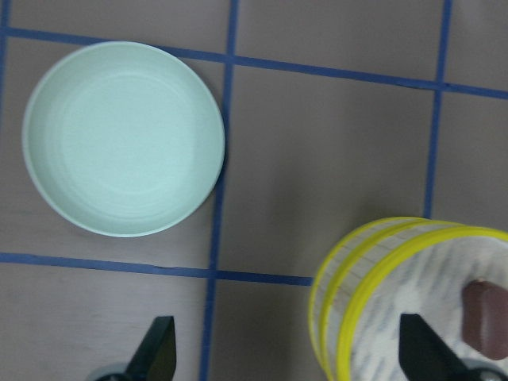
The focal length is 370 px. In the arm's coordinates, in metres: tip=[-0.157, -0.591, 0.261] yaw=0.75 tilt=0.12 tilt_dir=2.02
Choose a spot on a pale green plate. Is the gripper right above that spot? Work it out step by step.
Pale green plate: pixel (124, 128)
Going straight down, the gripper lands at: (259, 244)
Gap right in the image ≈ -0.150 m
Gap up in the image ≈ 0.133 m
Image right, in the arm's axes = (cos(yaw), sin(yaw)) = (cos(0.75), sin(0.75)) = (0.732, 0.682)
Image up, in the arm's axes = (-sin(yaw), cos(yaw)) = (-0.682, 0.732)
Move = gap right · image right + gap up · image up = -0.150 · (0.732, 0.682) + 0.133 · (-0.682, 0.732) = (-0.201, -0.005) m
Goal = tip + move = (-0.157, -0.591) + (-0.201, -0.005) = (-0.358, -0.596) m
Length of the move = √((-0.201)² + (-0.005)²) = 0.201 m
Lined up (within 0.02 m)? 0.201 ≥ 0.02, so no
